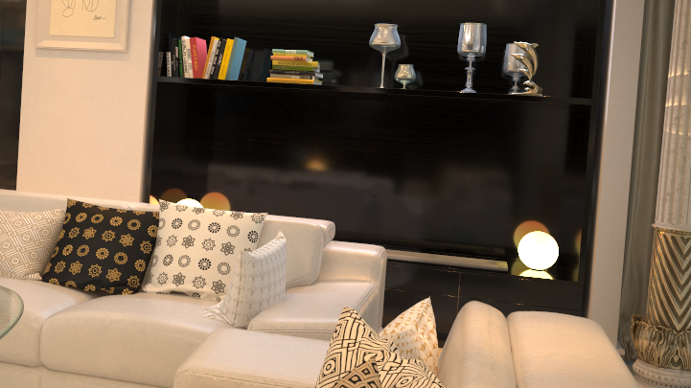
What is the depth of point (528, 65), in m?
4.56
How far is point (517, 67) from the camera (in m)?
4.79
